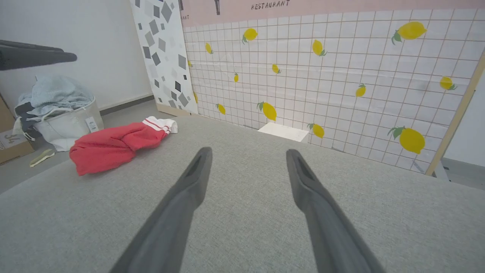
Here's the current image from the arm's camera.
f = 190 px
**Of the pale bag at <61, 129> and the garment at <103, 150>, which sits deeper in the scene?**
The pale bag

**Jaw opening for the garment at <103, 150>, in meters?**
~0.067 meters

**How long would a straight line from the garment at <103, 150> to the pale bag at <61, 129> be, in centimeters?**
~117.6 centimeters

